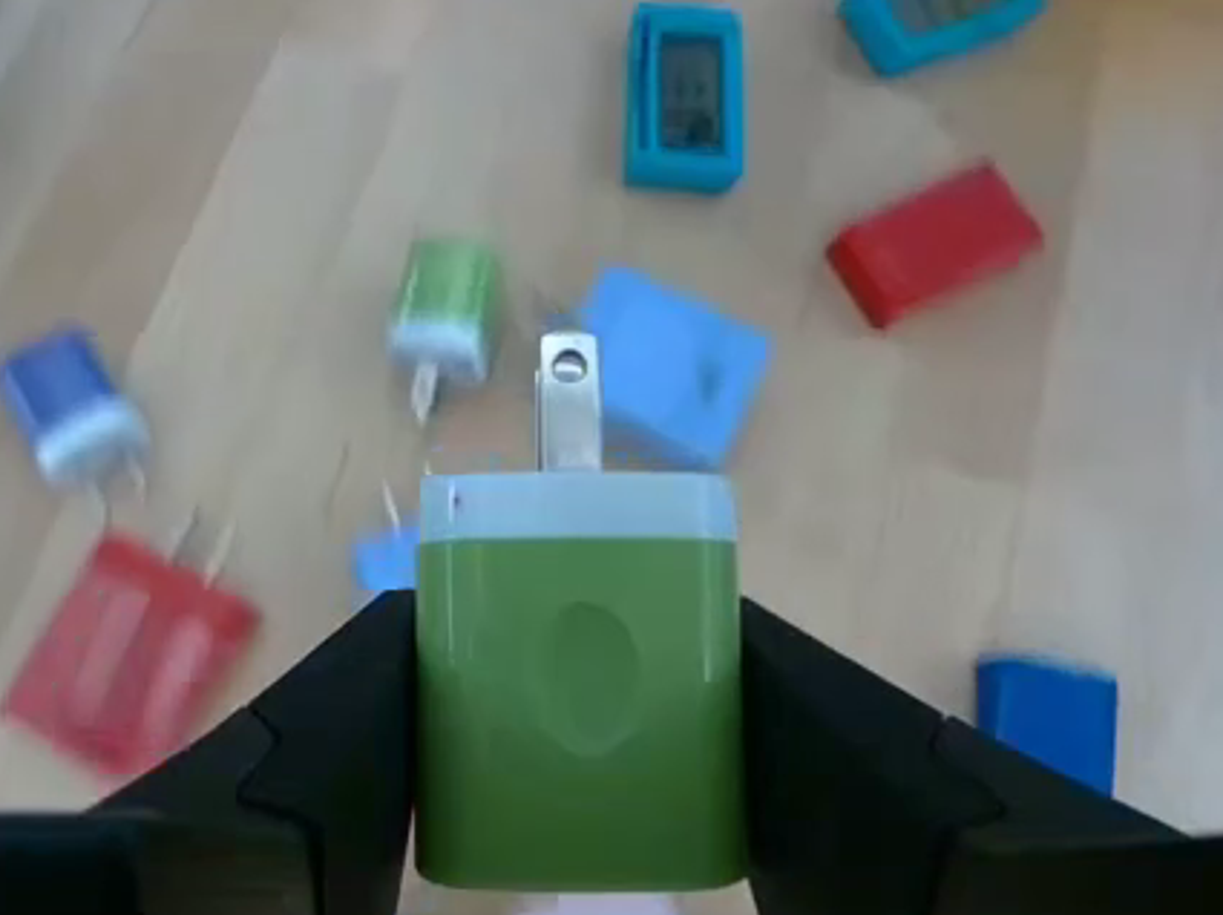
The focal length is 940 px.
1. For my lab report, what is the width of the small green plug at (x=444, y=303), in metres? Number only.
0.030
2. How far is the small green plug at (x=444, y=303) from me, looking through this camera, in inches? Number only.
10.6
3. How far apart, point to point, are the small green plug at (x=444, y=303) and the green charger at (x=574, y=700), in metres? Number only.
0.198
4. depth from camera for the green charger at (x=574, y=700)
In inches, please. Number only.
3.3
